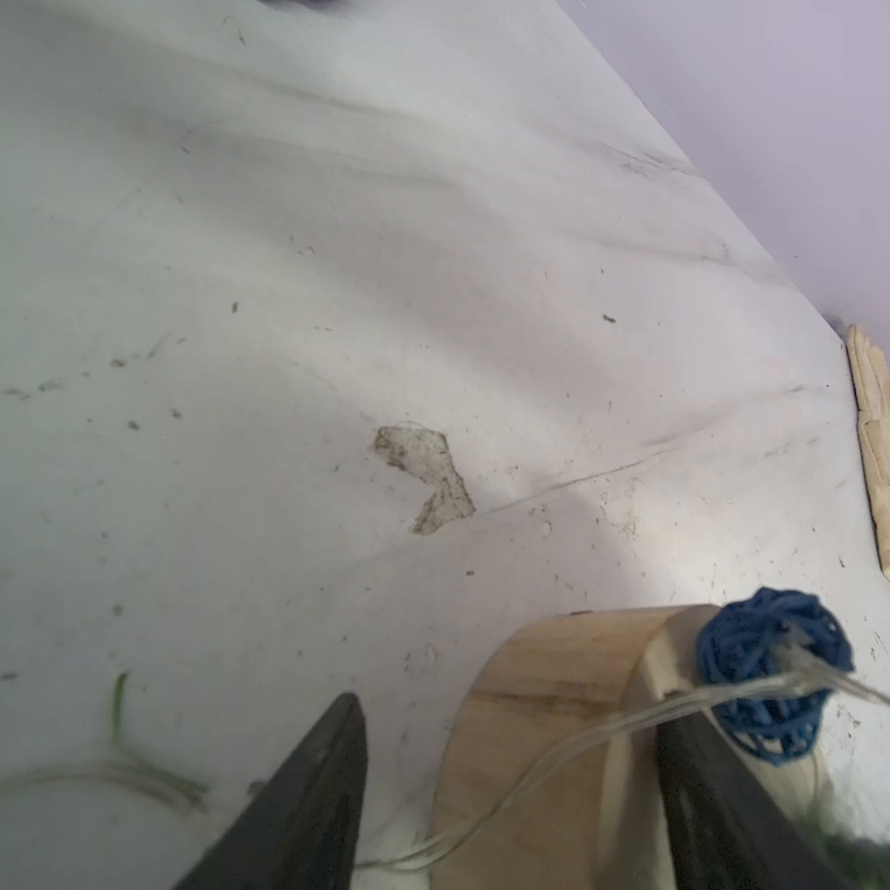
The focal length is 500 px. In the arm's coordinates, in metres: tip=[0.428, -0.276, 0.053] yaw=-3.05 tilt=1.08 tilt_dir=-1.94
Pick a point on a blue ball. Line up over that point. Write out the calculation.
Blue ball: at (740, 641)
Going straight down, the gripper lands at: (428, 715)
Error right in the picture ≈ 0.029 m
Error up in the picture ≈ 0.013 m
Picture right, in the arm's axes = (cos(yaw), sin(yaw)) = (cos(-3.05), sin(-3.05)) = (-0.996, -0.091)
Picture up, in the arm's axes = (-sin(yaw), cos(yaw)) = (0.091, -0.996)
Move = error right · picture right + error up · picture up = 0.029 · (-0.996, -0.091) + 0.013 · (0.091, -0.996) = (-0.028, -0.016) m
Goal = tip + move = (0.428, -0.276) + (-0.028, -0.016) = (0.400, -0.292) m
Length of the move = √((-0.028)² + (-0.016)²) = 0.032 m
Lined up before the move (within 0.02 m)? 0.032 ≥ 0.02, so no
